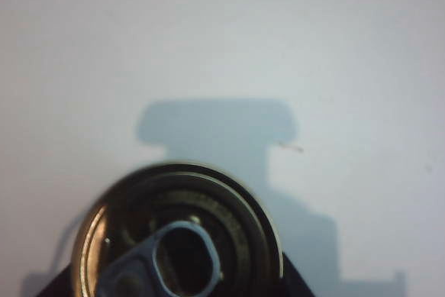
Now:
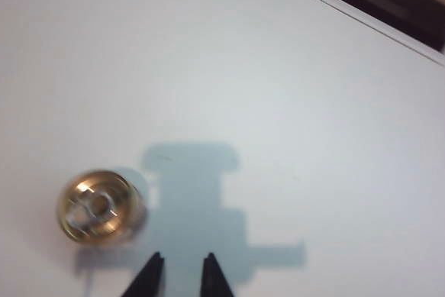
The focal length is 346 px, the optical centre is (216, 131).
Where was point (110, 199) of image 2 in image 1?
[204, 238]
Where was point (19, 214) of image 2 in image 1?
[22, 204]
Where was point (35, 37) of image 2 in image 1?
out of view
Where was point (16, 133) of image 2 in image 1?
[28, 61]
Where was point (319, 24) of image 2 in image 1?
out of view
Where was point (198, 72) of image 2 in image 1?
out of view
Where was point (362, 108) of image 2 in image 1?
out of view
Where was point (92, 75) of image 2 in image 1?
out of view
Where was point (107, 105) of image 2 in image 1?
[185, 27]
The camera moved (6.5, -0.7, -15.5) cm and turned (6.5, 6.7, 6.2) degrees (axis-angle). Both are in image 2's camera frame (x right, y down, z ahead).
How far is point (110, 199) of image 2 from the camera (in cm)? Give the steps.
Same point in image 1: (204, 238)
Lens distortion: small
With the camera's turn undone = (204, 238) rotated by (-6.5, -6.7, -6.2) degrees = (176, 287)
Parallax in y = 287 - 199 = 88 px
Pixels from centre = 287 - 131 = 156 px
Depth = (focal length * move down - pixels from centre * move ahead) / parallax = (346 * (-0.7) - 156 * (-15.5)) / 88 = (-242.2 - (-2418)) / 88 = 2175.8 / 88 = 24.7 cm
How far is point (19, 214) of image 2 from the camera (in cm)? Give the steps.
Same point in image 1: (22, 204)
Lens distortion: small
With the camera's turn undone = (22, 204) rotated by (-6.5, -6.7, -6.2) degrees = (-31, 279)
Parallax in y = 279 - 214 = 65 px
Pixels from centre = 279 - 131 = 148 px
Depth = (focal length * move down - pixels from centre * move ahead) / parallax = (346 * (-0.7) - 148 * (-15.5)) / 65 = (-242.2 - (-2294)) / 65 = 2051.8 / 65 = 31.6 cm
